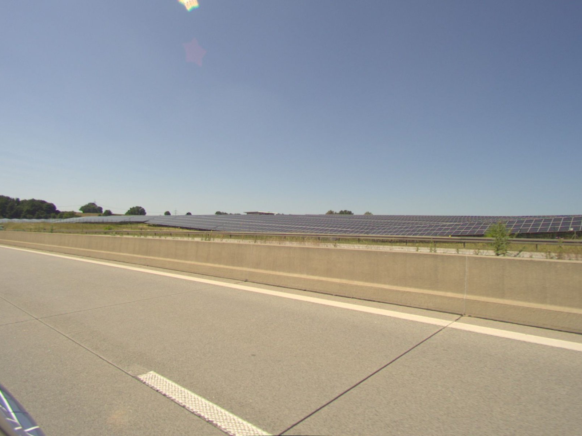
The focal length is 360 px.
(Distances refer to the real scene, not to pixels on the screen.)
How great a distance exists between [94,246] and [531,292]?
15361 mm

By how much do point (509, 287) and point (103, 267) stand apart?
11621mm

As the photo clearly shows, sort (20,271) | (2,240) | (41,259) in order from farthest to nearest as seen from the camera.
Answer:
(2,240)
(41,259)
(20,271)

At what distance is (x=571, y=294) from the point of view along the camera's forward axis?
4.76 metres

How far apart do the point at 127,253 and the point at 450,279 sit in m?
11.2

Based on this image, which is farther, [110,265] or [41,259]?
[41,259]

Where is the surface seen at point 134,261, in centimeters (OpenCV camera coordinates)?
(-544, 146, 1262)

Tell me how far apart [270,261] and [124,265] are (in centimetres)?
681

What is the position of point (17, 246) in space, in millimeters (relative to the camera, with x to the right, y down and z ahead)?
(-17402, 1737, 23051)

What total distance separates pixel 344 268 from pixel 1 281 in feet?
28.8

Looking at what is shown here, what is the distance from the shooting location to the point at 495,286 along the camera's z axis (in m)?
5.37

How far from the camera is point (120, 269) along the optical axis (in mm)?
11617

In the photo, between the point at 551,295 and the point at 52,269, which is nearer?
the point at 551,295

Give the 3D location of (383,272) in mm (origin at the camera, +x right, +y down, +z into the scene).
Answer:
(1663, 946, 6525)

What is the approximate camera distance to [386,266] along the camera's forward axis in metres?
6.54

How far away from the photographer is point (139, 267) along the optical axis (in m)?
11.9

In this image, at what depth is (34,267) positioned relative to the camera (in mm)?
12247

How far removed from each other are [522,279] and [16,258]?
1827 cm

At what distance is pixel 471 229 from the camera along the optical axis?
177 ft

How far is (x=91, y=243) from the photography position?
609 inches

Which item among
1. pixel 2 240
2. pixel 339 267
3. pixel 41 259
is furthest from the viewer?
pixel 2 240

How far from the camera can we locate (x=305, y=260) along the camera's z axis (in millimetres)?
7737
